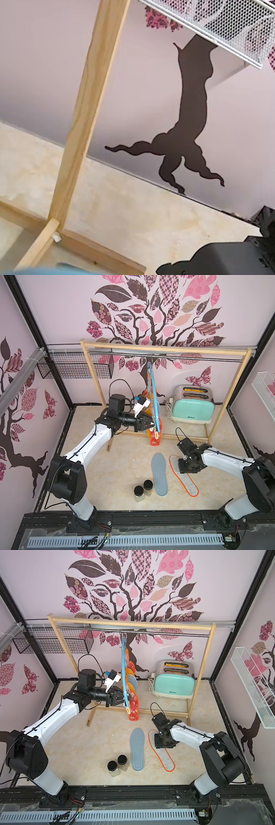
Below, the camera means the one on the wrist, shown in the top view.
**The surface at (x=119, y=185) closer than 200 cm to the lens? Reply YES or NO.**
YES

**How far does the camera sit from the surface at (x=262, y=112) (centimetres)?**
71.0 cm.

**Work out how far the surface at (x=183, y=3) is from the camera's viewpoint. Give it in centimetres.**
Looks like 64.6 cm.

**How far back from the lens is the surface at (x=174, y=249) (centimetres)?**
I'd say 60.2 cm.

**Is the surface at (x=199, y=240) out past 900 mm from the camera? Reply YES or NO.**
NO

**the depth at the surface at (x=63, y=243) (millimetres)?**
Approximately 522 mm.

